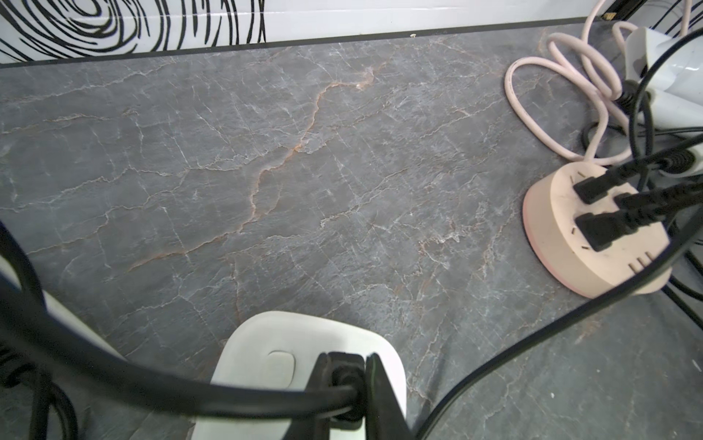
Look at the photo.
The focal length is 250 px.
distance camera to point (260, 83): 22.5cm
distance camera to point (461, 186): 22.4cm
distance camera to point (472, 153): 24.2cm
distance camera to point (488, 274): 19.6cm
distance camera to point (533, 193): 22.0cm
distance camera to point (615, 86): 25.1cm
